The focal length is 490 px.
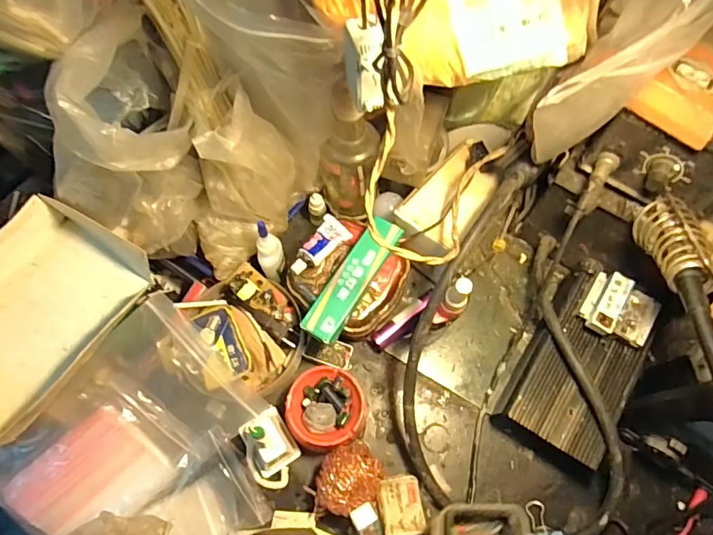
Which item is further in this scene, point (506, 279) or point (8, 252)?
point (506, 279)

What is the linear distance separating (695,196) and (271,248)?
400 mm

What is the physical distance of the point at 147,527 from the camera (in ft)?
1.31

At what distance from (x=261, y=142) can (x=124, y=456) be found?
1.074 ft

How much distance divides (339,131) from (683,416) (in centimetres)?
40.1

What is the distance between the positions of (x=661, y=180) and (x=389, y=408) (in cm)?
34.0

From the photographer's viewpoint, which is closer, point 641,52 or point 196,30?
point 641,52

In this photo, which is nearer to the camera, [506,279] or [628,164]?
[628,164]

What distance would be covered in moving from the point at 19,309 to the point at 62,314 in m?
0.04

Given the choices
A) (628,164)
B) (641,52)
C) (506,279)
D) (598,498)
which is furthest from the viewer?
(506,279)

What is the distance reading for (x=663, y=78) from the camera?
0.38 metres

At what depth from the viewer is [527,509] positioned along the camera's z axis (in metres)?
0.49

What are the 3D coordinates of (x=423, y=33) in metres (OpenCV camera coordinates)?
(0.047, -0.165, 0.346)

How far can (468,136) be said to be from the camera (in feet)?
1.82

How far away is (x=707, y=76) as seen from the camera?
1.230 ft

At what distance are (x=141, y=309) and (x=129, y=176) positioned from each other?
130 millimetres

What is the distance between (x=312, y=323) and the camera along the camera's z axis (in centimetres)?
47.9

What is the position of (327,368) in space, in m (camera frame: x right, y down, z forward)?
(-0.030, 0.106, 0.509)

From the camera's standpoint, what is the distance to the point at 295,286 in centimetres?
52.5

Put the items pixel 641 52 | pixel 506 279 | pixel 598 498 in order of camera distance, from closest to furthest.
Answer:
pixel 641 52 < pixel 598 498 < pixel 506 279

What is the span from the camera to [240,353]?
503mm

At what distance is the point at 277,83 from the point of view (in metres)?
0.38

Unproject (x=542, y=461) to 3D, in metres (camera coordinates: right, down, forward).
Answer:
(0.197, 0.206, 0.516)
